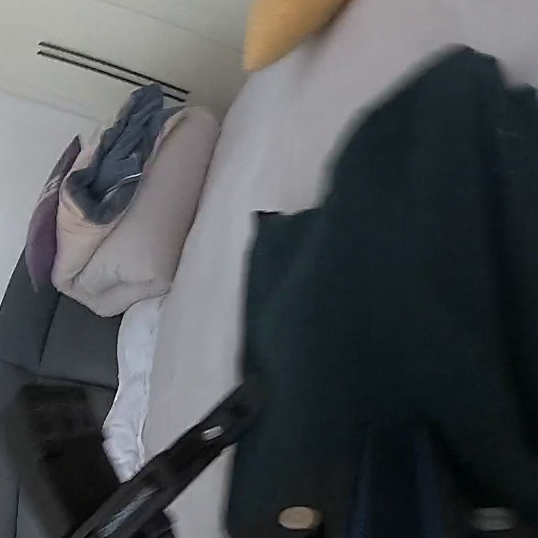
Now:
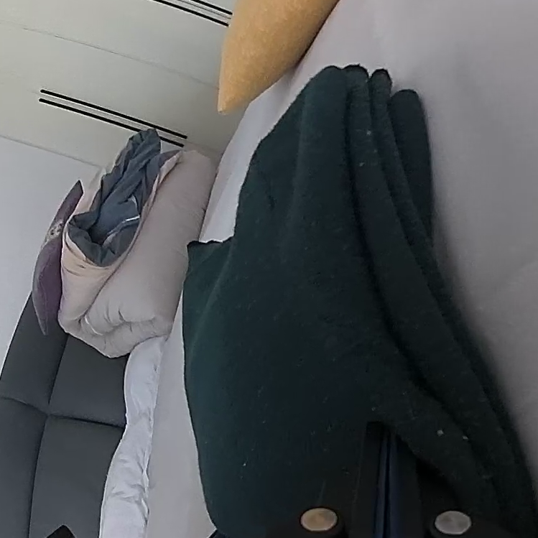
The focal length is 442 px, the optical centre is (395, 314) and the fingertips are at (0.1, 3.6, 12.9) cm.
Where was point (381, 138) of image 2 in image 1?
[523, 143]
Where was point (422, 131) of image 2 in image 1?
out of view
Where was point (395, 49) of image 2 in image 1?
[484, 31]
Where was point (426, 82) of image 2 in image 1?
out of view
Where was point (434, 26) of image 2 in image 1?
out of view
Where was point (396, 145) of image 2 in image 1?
[536, 151]
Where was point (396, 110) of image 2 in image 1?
[529, 111]
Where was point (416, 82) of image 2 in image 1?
[529, 77]
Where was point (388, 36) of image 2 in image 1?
[468, 14]
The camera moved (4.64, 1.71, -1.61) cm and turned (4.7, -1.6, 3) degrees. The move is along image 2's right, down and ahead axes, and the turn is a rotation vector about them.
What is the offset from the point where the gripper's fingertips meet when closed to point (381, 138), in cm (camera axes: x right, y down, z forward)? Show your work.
In image 1: (523, 143)
Lens distortion: large, but it mostly cancels out here
Corrected for the turn = (523, 143) rotated by (-4.7, 1.6, -3) degrees = (525, 176)
Shift in x = 525 - 381 = 144 px
Pixels from centre = 525 - 395 = 130 px
Depth = (focal length * move right - pixels from centre * move ahead) / shift = (442 * 4.64 - 130 * (-1.61)) / 144 = (2050.88 - (-209.3)) / 144 = 2260.18 / 144 = 15.7 cm
Right of the camera ~ -0.5 cm
Down from the camera ~ -6.6 cm
From the fingertips = (right, down, depth) - fingertips = (-0.5, -6.6, 15.7) - (0.1, 3.6, 12.9) = (-0.6, -10.2, 2.8) cm
Between the fingers? no
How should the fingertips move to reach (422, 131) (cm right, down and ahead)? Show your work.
In image 1: out of view, so can't triangulate
Estimated depth ~ 15.7 cm
Right of the camera ~ 1.0 cm
Down from the camera ~ -6.9 cm
From the fingertips = (right, down, depth) - fingertips = (1.0, -6.9, 15.7) - (0.1, 3.6, 12.9) = (0.9, -10.5, 2.8) cm
Between the fingers? no
